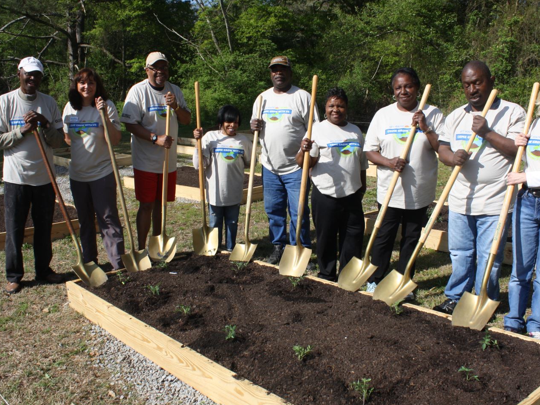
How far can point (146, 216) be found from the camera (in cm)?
507

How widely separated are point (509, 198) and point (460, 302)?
2.67 feet

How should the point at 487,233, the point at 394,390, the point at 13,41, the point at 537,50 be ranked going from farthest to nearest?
the point at 13,41
the point at 537,50
the point at 487,233
the point at 394,390

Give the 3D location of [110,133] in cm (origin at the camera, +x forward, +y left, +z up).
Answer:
(448, 143, 62)

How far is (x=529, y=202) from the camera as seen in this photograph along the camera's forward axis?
3326 mm

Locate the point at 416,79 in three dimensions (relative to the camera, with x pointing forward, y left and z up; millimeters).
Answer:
(3894, -1148, 965)

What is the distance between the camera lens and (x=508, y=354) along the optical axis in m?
3.06

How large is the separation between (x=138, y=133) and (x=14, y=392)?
2.44 m

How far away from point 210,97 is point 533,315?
1705 cm

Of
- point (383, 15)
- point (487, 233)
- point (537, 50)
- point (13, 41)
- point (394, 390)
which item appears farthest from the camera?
point (13, 41)

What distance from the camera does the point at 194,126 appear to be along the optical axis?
20982 millimetres

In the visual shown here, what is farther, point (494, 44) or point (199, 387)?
point (494, 44)

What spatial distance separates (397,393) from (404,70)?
2.39 meters

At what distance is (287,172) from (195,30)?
19.8 meters

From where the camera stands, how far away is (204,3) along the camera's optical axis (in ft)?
75.0

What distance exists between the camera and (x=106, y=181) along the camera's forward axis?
4.61m

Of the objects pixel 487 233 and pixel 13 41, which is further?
pixel 13 41

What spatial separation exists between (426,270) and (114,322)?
305 centimetres

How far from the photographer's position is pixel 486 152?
3555 mm

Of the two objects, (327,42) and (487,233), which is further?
(327,42)

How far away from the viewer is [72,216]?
21.9 feet

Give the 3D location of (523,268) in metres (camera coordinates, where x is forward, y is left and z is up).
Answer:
(3.47, -1.77, -0.46)

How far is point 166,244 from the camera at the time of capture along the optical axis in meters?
5.04
